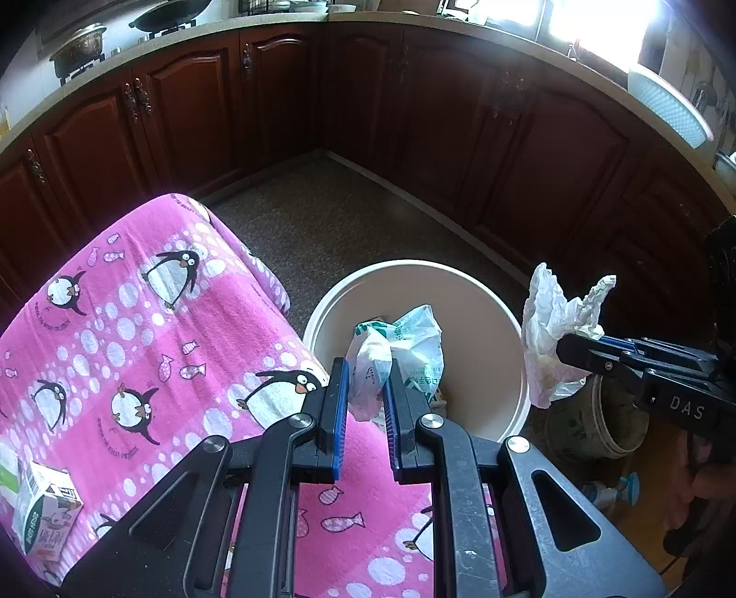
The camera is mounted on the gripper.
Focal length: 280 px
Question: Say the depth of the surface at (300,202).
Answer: 114.0 cm

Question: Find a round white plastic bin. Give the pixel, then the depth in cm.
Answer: (464,294), 36.8 cm

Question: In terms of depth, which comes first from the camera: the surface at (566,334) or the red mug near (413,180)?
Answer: no red mug in view

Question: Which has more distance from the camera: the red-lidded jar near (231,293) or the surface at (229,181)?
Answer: no red-lidded jar in view

